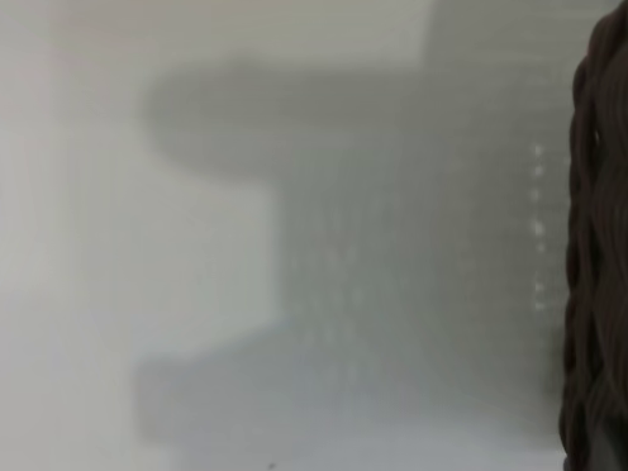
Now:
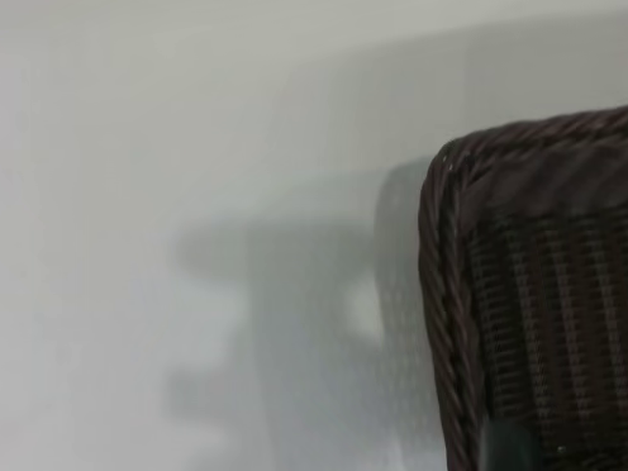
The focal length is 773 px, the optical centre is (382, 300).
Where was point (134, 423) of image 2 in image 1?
[20, 319]
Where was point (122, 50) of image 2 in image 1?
out of view
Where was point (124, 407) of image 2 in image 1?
[5, 286]
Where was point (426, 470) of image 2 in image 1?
out of view
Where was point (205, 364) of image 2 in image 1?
[167, 237]
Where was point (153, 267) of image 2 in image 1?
[96, 35]
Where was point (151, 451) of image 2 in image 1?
[43, 374]
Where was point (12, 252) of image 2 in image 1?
out of view
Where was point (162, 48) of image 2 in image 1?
out of view
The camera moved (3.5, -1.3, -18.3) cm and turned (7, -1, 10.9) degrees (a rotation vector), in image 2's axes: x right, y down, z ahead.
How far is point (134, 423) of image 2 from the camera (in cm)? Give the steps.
Same point in image 1: (20, 319)
Lens distortion: small
Corrected for the turn = (20, 319) rotated by (-7, 1, -10.9) degrees = (50, 481)
Parallax in x = 50 − 134 = -84 px
Pixels from centre = 50 − 382 = -332 px
Depth = (focal length × move right − pixels from centre × move ahead) ÷ parallax = (773 × 3.5 − (-332) × (-18.3)) ÷ (-84) = (2705.5 − 6075.6) ÷ (-84) = -3370.1 ÷ (-84) = 40.1 cm
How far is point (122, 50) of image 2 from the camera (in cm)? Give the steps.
Same point in image 1: out of view, so can't triangulate
Depth ≈ 39.9 cm
